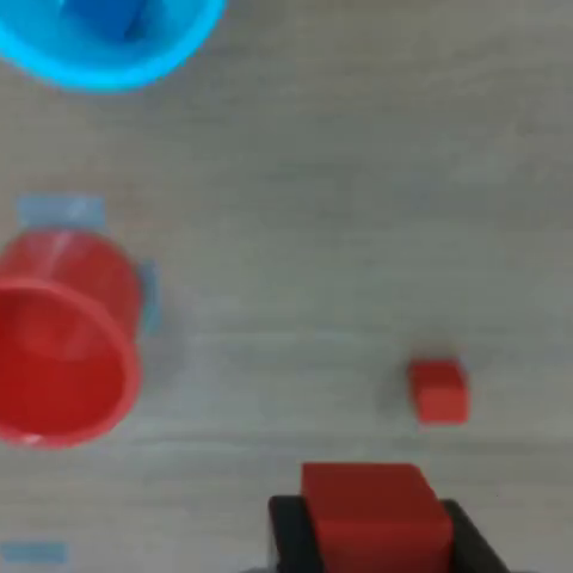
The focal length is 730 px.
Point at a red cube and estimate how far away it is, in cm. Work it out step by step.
Location: (438, 381)
Opposite edges: (439, 359), (439, 423)
Apparent size = 423 - 359 = 64 px
True size ≈ 3.5 cm
Distance = focal length × true size / apparent size = 730 × 3.5 / 64 = 39.9 cm
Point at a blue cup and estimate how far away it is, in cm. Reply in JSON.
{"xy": [45, 41], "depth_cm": 27.5}
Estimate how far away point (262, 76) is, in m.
0.332
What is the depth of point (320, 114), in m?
0.339
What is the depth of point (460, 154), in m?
0.345
